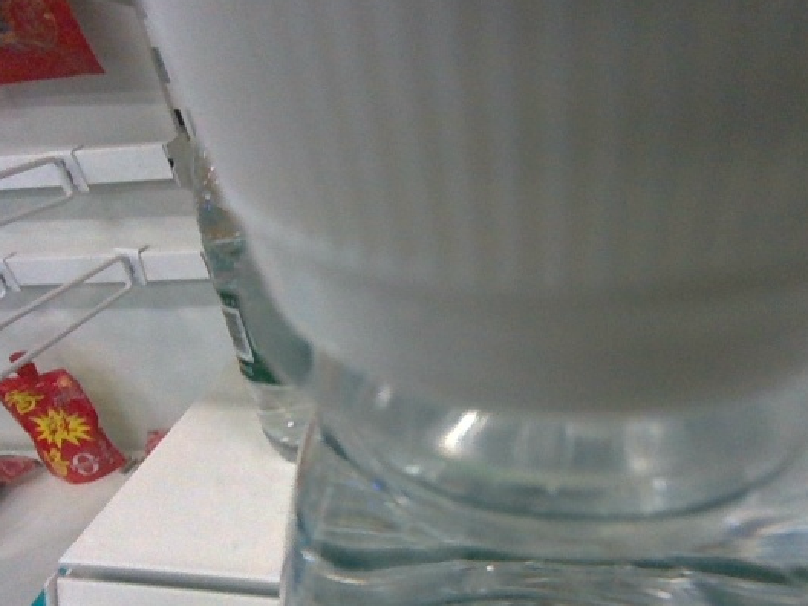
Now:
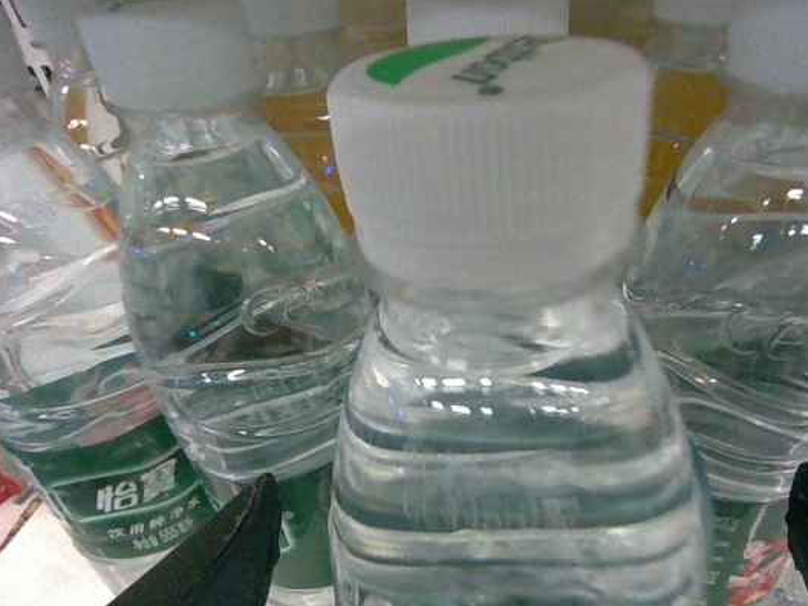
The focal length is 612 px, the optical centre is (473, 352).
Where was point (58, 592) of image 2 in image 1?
[216, 448]
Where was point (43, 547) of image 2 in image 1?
[199, 425]
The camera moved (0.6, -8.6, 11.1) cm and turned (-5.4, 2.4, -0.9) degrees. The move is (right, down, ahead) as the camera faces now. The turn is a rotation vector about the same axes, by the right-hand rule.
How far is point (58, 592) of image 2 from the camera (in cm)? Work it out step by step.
In image 1: (216, 448)
Lens distortion: small
Corrected for the turn = (216, 448) rotated by (5.4, -2.4, 0.9) degrees = (187, 387)
Shift in y = 387 - 592 = -205 px
Pixels from centre = 387 - 352 = 35 px
Depth = (focal length * move down - pixels from centre * move ahead) / shift = (612 * (-8.6) - 35 * 11.1) / (-205) = (-5263.2 - 388.5) / (-205) = -5651.7 / (-205) = 27.6 cm
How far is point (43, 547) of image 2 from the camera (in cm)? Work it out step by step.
In image 1: (199, 425)
Lens distortion: small
Corrected for the turn = (199, 425) rotated by (5.4, -2.4, 0.9) degrees = (169, 363)
Shift in y = 363 - 547 = -184 px
Pixels from centre = 363 - 352 = 11 px
Depth = (focal length * move down - pixels from centre * move ahead) / shift = (612 * (-8.6) - 11 * 11.1) / (-184) = (-5263.2 - 122.1) / (-184) = -5385.3 / (-184) = 29.3 cm
